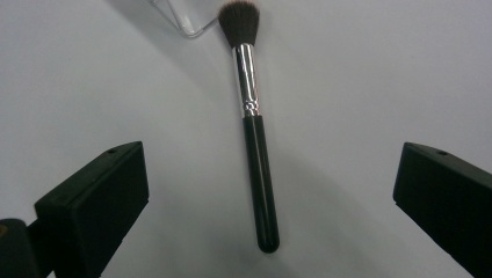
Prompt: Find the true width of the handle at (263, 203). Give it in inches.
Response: 0.4

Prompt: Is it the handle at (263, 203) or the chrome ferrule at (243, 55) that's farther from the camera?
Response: chrome ferrule

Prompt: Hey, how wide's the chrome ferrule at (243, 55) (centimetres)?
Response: 1.2

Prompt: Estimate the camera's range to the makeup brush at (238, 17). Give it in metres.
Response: 0.162

